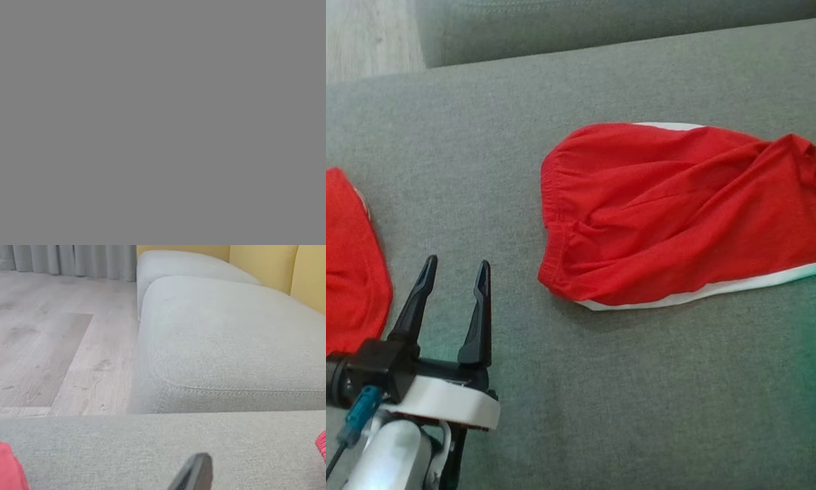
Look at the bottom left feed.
Does the point at (80, 316) sit beyond the 1 meter mark from the camera? Return a boolean.
True

Need depth of the point at (59, 342) from the camera. Report lengths in metres. A rough figure will do. Use a full sentence.
The depth of the point at (59, 342) is 1.8 meters.

is the point at (256, 479) nearer to camera compared to the point at (194, 424)
Return a boolean.
True

Estimate how far the point at (28, 336) lies from the point at (80, 316) in the physical scene. Report lengths in metres. A rough figure will do. Use a full sentence.
The Euclidean distance from the point at (80, 316) to the point at (28, 336) measures 0.4 meters.

What's the depth to the point at (127, 306)? Report lengths in metres. A rough figure will do. Use a full sentence.
The distance from the camera to the point at (127, 306) is 2.6 meters.

